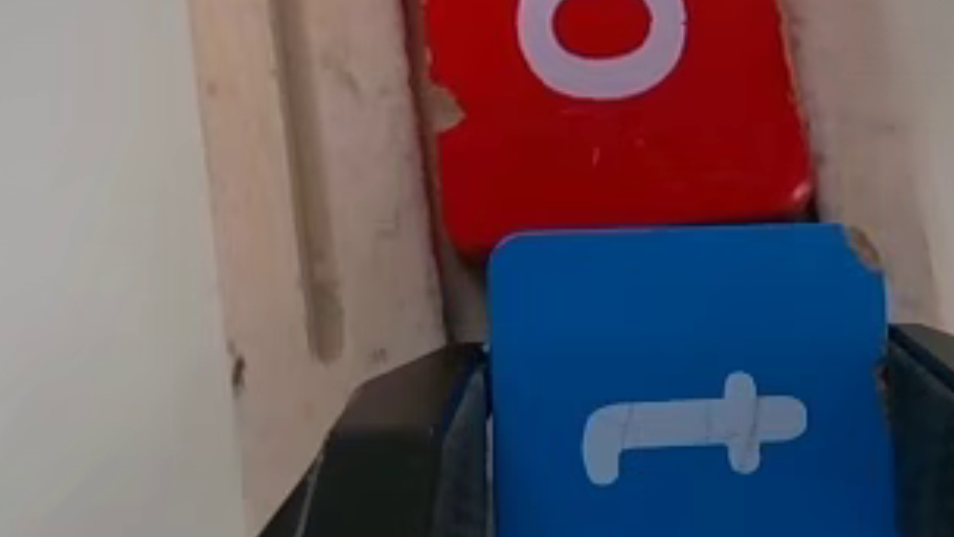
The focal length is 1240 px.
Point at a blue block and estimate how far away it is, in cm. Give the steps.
Position in the image: (695, 463)
Opposite edges: (493, 446), (885, 426)
Size in pixels = √((885 - 493)² + (446 - 426)²) = 393 px
Real size ≈ 3.0 cm
Depth = focal length · real size / size in pixels = 1240 · 3.0 / 393 = 9.5 cm
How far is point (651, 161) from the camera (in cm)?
10.4
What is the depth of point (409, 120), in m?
0.107
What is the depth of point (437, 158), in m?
0.104
